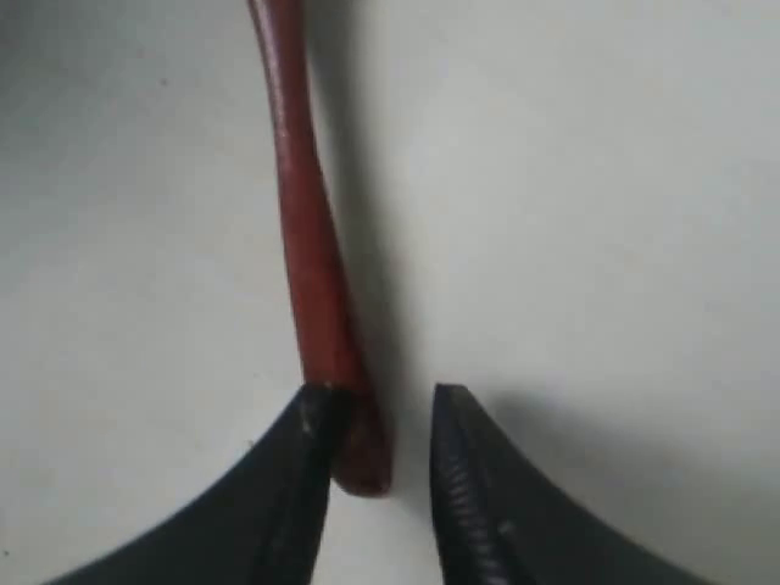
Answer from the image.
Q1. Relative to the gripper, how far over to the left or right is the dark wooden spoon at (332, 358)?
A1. 0.4in left

